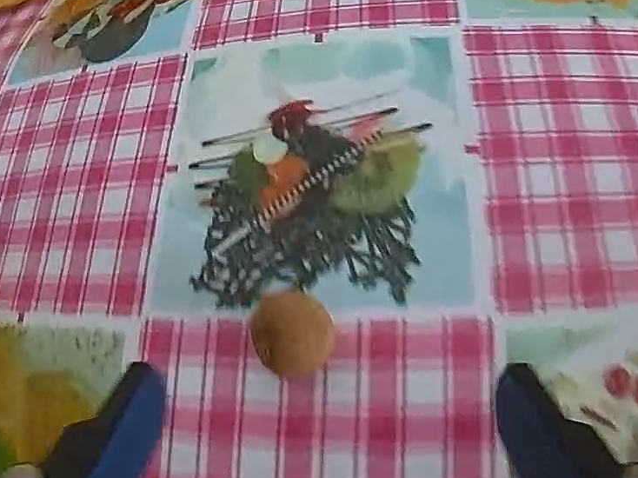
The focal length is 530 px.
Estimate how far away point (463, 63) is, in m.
0.200
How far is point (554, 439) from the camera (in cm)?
8.0
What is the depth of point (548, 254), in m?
0.164
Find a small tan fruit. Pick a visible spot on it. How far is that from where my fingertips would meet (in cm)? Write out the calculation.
Where the fingertips would meet: pixel (329, 377), depth ≈ 12.9 cm
Small tan fruit: pixel (291, 329), depth ≈ 14.7 cm
Forward = object depth - fingertip depth = 14.7 - 12.9 = 1.8 cm
Right of the fingertips ≈ -1.0 cm
Down from the fingertips ≈ -0.9 cm
Straight-line distance = √(forward² + right² + down²) = √(1.8² + (-1.0)² + (-0.9)²) = 2.2 cm
